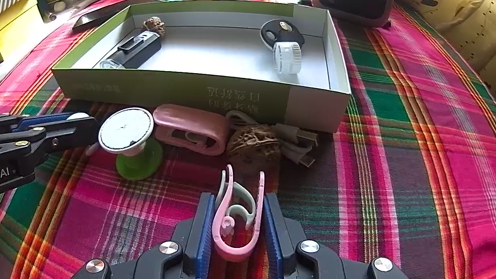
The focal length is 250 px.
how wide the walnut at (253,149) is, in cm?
2.8

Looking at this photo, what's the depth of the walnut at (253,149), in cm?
12.7

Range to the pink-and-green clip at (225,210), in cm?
11.2

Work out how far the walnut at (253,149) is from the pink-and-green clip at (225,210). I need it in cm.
3.5

